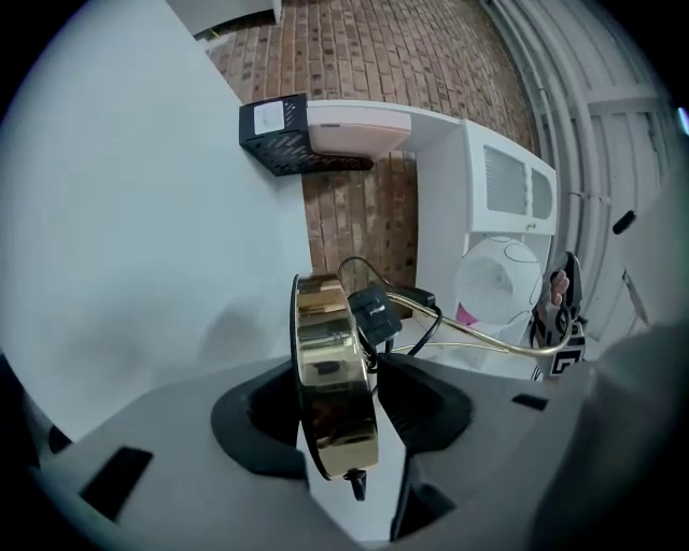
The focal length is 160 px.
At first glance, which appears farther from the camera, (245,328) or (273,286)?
(273,286)

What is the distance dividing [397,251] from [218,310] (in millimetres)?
667

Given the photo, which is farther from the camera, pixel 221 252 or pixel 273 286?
pixel 273 286

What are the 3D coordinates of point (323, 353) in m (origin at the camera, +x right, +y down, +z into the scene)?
(-0.010, 0.036, 0.068)

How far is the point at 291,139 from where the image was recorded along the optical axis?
0.248 metres

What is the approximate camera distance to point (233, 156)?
0.684 ft

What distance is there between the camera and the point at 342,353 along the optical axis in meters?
0.068

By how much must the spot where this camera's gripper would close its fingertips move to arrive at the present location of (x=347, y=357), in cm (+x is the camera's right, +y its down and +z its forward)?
(-0.7, -1.7, -4.3)

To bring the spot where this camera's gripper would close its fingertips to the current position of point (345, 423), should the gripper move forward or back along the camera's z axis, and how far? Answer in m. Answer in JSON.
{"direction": "back", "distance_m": 0.049}

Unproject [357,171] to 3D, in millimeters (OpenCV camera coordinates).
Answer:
(50, -396, 563)

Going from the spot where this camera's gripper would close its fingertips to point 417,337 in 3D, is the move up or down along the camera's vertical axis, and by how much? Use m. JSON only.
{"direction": "down", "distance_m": 0.192}

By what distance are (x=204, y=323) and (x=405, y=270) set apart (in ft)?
2.407

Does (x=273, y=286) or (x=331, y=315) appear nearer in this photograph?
(x=331, y=315)

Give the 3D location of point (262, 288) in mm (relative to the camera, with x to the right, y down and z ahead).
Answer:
(-176, 31, 324)

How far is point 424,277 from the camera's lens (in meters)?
0.599

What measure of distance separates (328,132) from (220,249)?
291mm

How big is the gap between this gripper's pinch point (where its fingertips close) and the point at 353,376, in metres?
0.048

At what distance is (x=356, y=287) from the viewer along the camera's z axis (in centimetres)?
72.6

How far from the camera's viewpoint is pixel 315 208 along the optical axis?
593mm

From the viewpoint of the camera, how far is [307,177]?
0.548 metres

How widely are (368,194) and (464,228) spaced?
0.375 metres

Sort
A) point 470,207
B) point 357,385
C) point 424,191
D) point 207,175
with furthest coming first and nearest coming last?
point 424,191
point 470,207
point 207,175
point 357,385

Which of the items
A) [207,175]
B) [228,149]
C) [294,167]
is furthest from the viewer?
[294,167]

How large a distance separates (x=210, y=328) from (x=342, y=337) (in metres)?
0.185

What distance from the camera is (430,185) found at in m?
0.479

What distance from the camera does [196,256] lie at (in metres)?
0.147

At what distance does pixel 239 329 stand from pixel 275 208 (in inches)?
14.09
